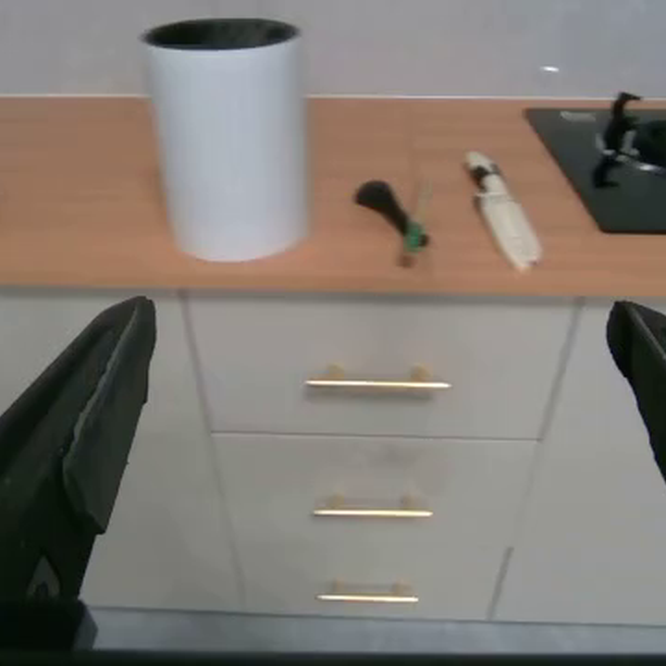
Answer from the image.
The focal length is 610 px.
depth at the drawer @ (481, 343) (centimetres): 60
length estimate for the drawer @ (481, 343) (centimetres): 36
